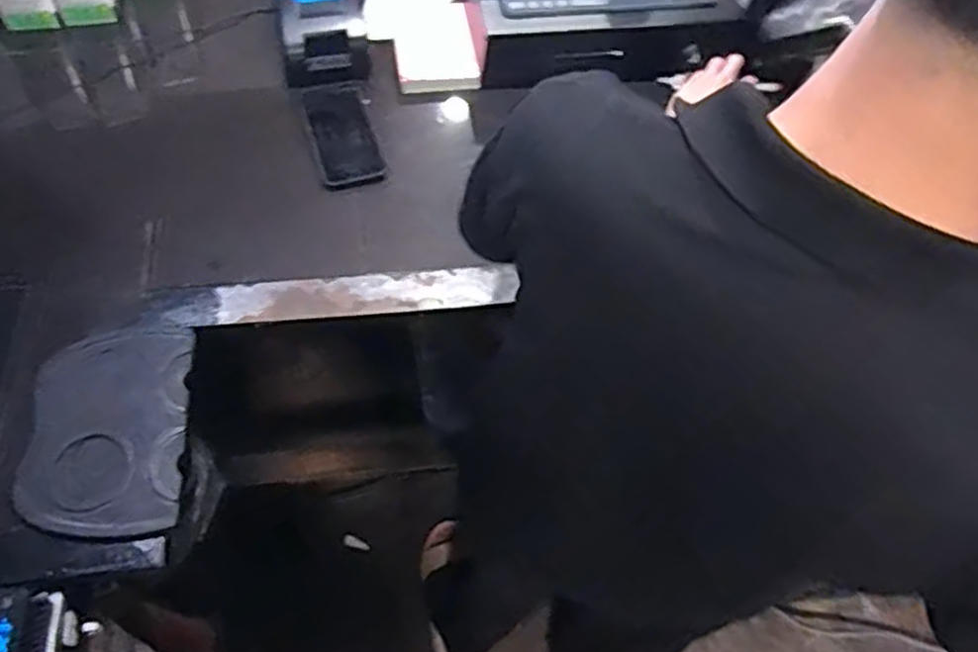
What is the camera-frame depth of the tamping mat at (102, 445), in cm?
73.8
